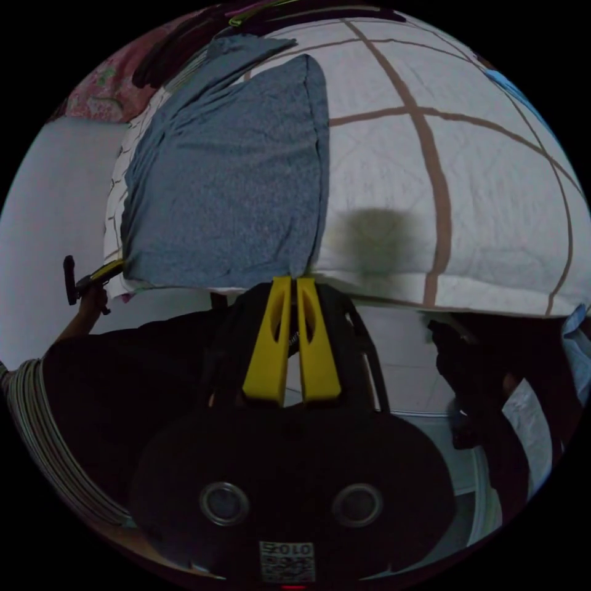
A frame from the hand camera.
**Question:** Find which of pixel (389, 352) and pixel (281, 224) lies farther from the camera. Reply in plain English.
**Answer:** Pixel (389, 352) is the more distant one.

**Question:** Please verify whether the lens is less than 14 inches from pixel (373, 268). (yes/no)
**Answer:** yes

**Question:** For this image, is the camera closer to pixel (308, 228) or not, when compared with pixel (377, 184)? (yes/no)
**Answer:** no

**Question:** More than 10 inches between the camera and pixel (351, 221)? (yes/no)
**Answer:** no

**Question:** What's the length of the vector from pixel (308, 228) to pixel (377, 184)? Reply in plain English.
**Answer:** roughly 3.0 inches

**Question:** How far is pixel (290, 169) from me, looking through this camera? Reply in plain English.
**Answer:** I'd say 5.6 inches.

